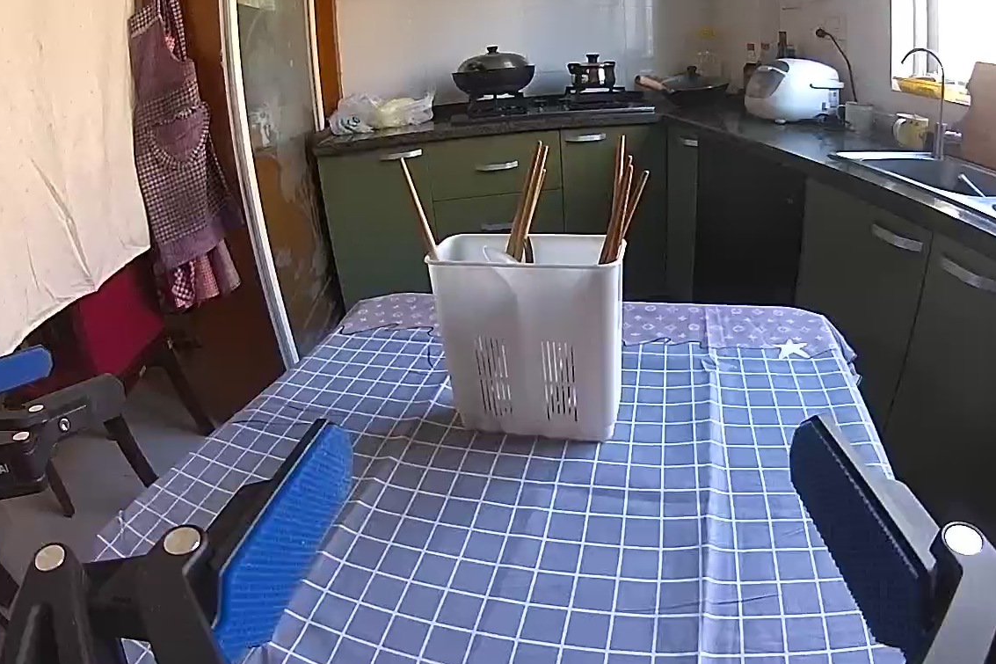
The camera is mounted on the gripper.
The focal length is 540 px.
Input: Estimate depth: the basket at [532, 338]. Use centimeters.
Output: Roughly 40.1 centimeters
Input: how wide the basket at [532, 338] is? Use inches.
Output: Roughly 5.5 inches
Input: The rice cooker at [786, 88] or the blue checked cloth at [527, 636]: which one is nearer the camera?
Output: The blue checked cloth
